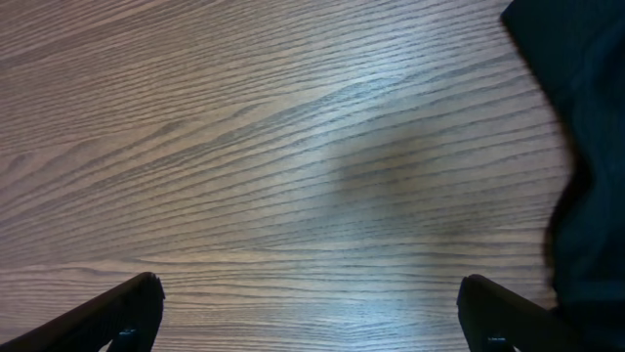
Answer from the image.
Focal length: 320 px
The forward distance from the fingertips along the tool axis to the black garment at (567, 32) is 13.6 cm.
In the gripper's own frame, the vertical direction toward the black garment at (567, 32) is up.
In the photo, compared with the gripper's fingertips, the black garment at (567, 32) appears higher.
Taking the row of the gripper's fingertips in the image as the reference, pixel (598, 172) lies above it.
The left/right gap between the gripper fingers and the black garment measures 15.4 cm to the right.
